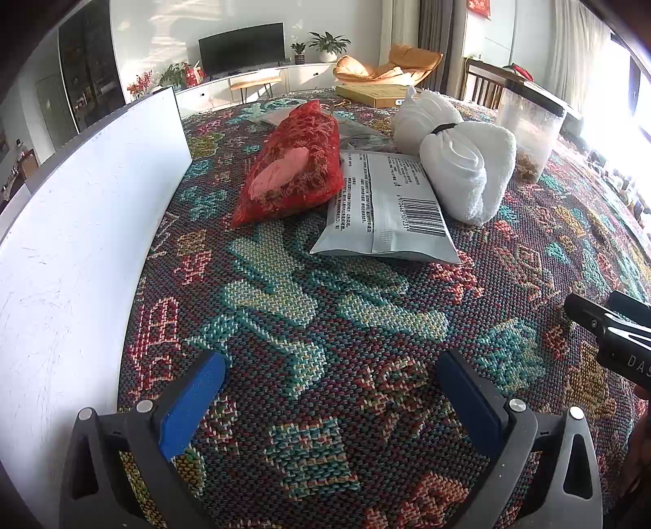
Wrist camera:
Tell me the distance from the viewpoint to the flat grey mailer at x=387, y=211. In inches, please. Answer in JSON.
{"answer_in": 5.6}
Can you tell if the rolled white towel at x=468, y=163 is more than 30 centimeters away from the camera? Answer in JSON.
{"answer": false}
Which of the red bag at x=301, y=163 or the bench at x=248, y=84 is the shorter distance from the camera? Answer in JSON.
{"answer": "red bag"}
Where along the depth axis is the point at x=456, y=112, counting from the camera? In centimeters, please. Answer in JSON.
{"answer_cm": 16.2}
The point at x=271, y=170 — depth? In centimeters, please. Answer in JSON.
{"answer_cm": 14.5}
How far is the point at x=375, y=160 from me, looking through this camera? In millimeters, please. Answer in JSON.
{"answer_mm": 178}
